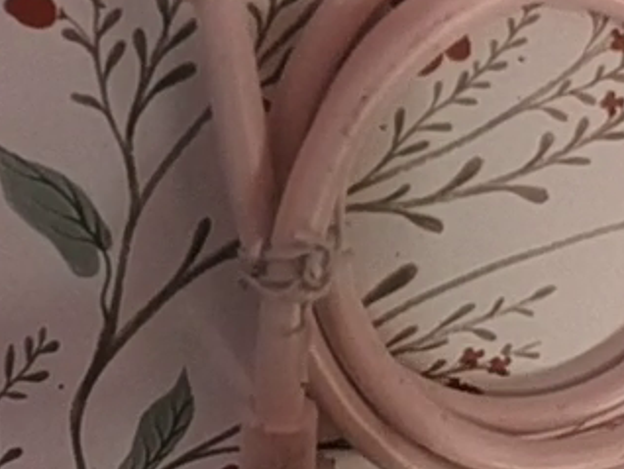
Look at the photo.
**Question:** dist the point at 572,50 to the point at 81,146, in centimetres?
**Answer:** 8.1 centimetres

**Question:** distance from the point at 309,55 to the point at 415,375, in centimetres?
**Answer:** 5.7 centimetres

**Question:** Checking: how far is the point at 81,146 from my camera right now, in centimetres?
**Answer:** 10.4 centimetres

